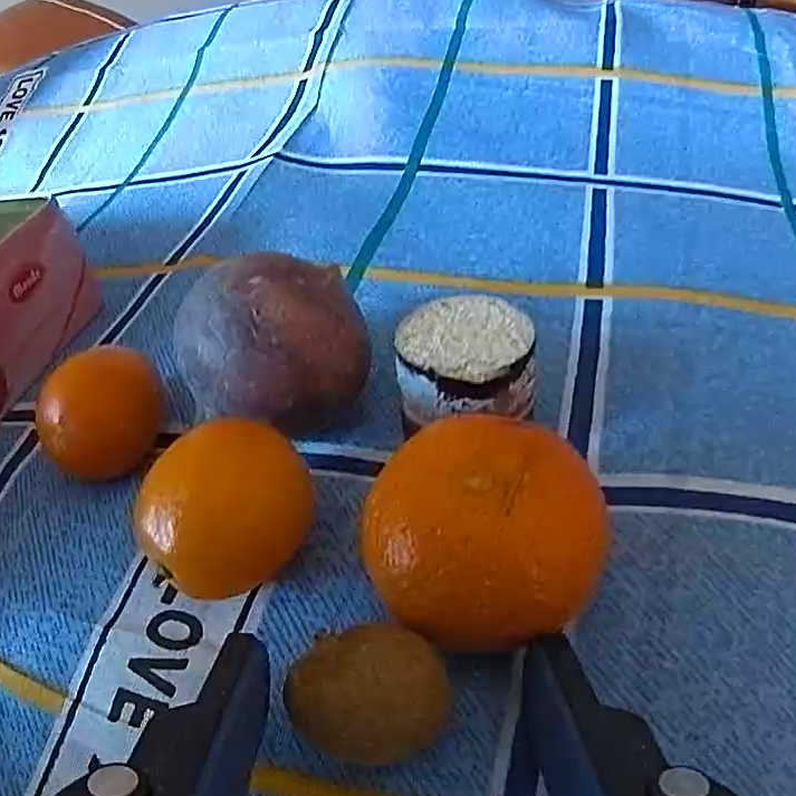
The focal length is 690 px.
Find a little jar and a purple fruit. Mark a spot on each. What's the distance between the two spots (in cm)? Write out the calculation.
Little jar: pixel (468, 364), depth ≈ 14.5 cm
Purple fruit: pixel (272, 342), depth ≈ 14.7 cm
Difference in the image plane ≈ 4.3 cm
Depth difference = 14.7 - 14.5 = 0.2 cm
Straight-line distance = √(difference in the image plane² + depth difference²) = √(4.3² + 0.2²) = 4.3 cm
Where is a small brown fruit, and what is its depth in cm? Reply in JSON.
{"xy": [370, 693], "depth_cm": 10.6}
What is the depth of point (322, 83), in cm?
30.9
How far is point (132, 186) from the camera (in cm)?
30.7
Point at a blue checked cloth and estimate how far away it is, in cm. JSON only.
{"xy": [719, 241], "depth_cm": 21.1}
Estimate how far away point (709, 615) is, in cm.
12.6
